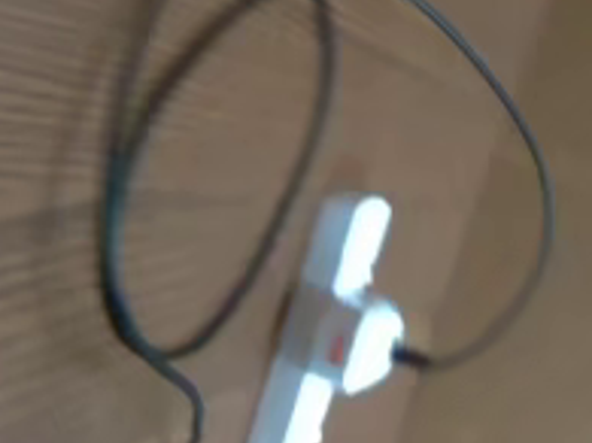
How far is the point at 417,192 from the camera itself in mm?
750

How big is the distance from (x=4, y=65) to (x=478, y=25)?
48.7cm

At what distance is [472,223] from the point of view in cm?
95.3

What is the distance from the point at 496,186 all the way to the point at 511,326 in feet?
0.45

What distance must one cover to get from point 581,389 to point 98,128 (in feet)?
2.22

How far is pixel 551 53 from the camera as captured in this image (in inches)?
36.06

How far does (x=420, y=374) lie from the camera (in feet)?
3.23

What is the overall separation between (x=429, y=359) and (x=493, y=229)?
0.14m

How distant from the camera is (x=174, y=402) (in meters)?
0.50

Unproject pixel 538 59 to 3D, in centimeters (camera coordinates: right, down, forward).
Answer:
(23.1, -15.6, 92.0)

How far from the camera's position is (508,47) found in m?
0.85

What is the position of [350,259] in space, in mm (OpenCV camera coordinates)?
(34, 22, 585)

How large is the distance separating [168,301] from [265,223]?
0.08 m

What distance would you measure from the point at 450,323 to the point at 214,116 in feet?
1.92

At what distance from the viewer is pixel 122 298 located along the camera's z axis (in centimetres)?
42.2

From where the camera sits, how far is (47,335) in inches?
15.19

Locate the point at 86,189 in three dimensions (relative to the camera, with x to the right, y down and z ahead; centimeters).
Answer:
(-7.0, -1.1, 37.3)

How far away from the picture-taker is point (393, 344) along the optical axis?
1.954 ft
